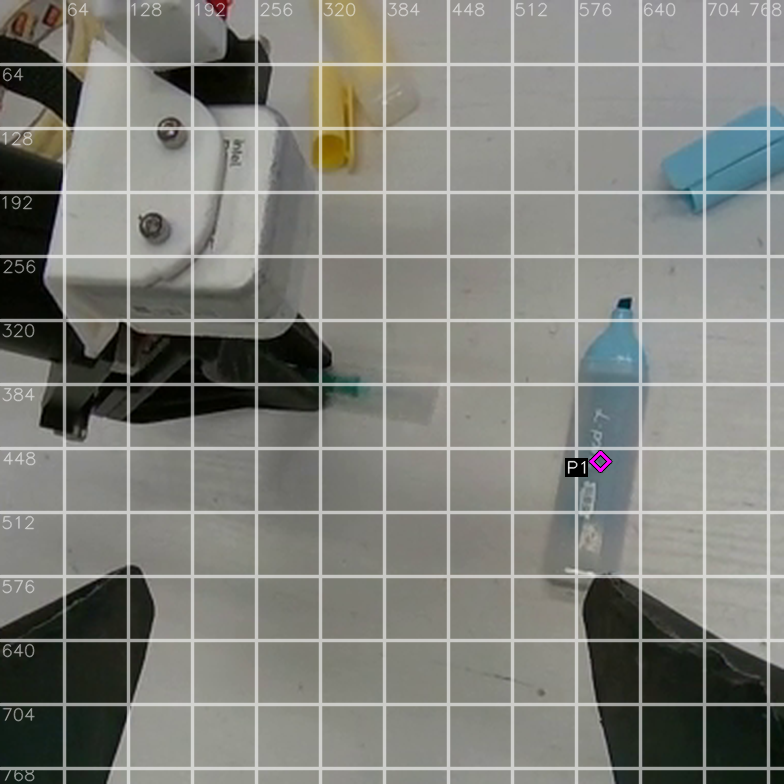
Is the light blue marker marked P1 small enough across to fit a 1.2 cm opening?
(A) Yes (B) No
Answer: B
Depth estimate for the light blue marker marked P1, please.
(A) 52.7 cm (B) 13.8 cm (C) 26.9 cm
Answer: C
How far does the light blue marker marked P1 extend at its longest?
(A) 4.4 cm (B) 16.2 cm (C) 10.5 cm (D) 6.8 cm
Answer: C
